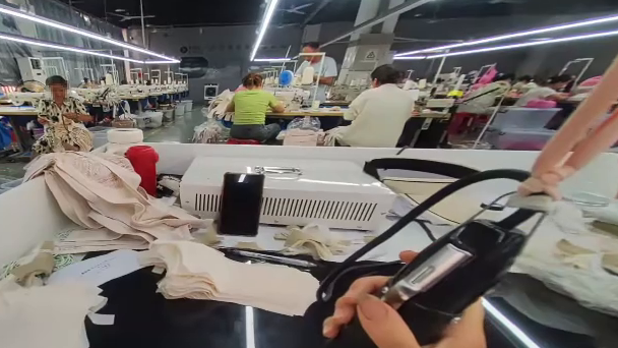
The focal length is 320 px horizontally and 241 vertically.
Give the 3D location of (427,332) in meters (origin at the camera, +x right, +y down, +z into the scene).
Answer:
(0.071, 0.129, 0.219)

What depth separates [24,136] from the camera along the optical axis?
2.979m

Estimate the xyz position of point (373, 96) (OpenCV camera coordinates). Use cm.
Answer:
(41.2, -74.1, 297.6)

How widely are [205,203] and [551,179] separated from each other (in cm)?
50.7

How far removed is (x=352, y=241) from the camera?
1.935 feet

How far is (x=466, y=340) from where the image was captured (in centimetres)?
22.1

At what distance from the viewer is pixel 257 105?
3040 millimetres

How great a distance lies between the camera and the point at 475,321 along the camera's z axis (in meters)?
0.228

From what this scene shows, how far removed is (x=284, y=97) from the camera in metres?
3.380

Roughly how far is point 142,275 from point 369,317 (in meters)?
0.323

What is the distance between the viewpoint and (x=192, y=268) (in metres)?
0.355

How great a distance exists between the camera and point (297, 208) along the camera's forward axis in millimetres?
665

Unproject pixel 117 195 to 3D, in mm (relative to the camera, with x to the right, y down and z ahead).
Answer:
(-330, 39, 503)

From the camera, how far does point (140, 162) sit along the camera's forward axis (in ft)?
2.074
